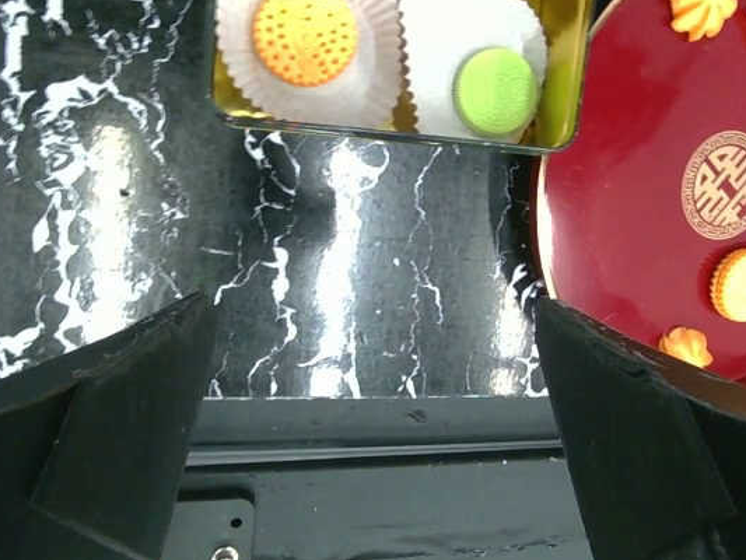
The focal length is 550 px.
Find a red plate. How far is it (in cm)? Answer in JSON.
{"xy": [699, 156], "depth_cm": 34.2}
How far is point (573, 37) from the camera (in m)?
0.27
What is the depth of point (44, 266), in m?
0.26
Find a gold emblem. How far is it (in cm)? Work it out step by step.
Pixel: (727, 172)
Opposite edges: (725, 132), (725, 238)
Span in the image = 238 - 132 = 106 px
Real span ≈ 7.0 cm
Depth = focal length · real span / span in the image = 550 · 7.0 / 106 = 36.3 cm
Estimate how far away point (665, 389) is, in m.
0.09
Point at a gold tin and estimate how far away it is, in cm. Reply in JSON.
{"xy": [561, 0], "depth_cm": 27.9}
